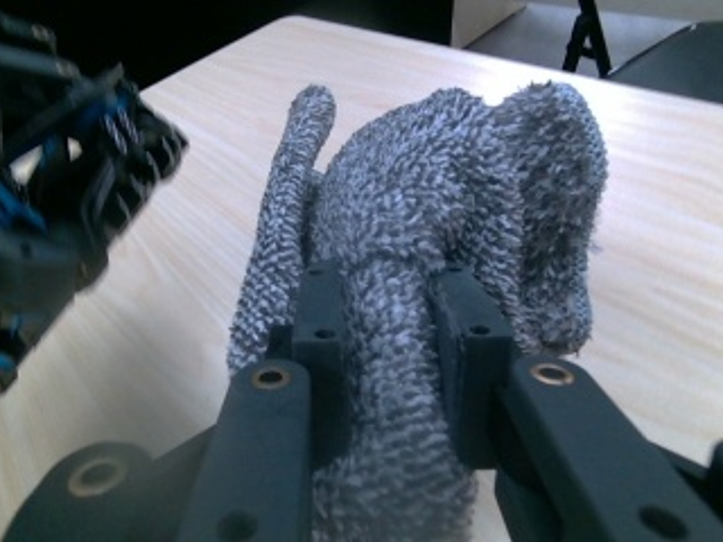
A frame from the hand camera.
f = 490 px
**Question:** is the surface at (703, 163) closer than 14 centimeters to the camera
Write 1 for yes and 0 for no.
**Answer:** 0

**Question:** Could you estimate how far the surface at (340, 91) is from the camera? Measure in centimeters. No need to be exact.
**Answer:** The surface at (340, 91) lies at roughly 44 centimeters from the camera.

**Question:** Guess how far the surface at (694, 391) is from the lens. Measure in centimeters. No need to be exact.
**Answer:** The distance between the lens and the surface at (694, 391) is 21 centimeters.

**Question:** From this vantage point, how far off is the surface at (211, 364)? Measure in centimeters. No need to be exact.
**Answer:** From the viewpoint of this photo, the surface at (211, 364) is 26 centimeters away.

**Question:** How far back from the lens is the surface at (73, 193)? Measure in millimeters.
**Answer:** Seen from the camera, the surface at (73, 193) lies at a depth of 127 millimeters.

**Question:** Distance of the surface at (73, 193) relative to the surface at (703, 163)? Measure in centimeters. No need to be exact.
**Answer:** The straight-line distance between the surface at (703, 163) and the surface at (73, 193) is 33 centimeters.

